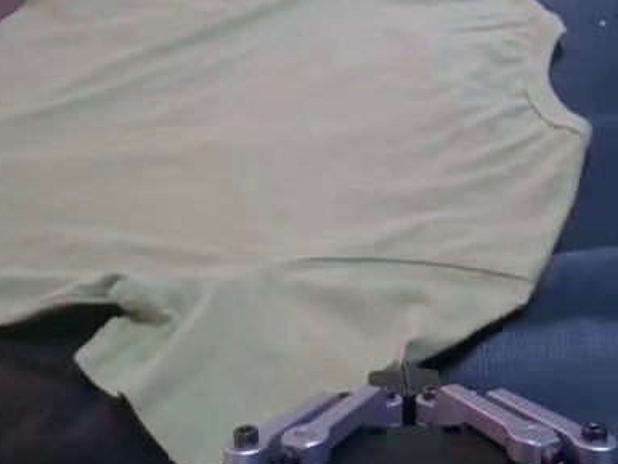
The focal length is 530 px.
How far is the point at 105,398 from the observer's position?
28.0cm

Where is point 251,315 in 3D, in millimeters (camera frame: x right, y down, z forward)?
(-30, 45, 289)

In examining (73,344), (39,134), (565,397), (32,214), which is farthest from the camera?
(39,134)

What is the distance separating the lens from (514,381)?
232 mm

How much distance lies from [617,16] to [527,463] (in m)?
0.433

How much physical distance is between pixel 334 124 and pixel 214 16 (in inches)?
9.92

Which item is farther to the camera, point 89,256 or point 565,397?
point 89,256

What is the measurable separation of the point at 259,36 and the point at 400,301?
34.5 cm

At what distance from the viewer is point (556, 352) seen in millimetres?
237

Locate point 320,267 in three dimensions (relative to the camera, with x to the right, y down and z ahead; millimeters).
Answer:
(7, 20, 302)

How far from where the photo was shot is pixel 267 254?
1.043 ft

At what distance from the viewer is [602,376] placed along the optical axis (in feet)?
0.732

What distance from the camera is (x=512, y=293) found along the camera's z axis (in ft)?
0.859

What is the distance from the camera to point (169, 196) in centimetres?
37.4

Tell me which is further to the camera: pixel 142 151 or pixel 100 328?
pixel 142 151

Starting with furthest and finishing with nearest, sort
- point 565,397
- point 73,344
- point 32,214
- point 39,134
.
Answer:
point 39,134, point 32,214, point 73,344, point 565,397

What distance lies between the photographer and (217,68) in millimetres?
490

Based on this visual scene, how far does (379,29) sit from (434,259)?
0.279m

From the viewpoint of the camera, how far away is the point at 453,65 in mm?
419

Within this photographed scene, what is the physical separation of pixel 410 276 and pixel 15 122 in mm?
385

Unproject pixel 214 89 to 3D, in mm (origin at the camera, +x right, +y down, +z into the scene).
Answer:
(-78, -120, 465)

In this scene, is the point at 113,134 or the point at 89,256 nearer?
the point at 89,256

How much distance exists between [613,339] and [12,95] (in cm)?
54.1
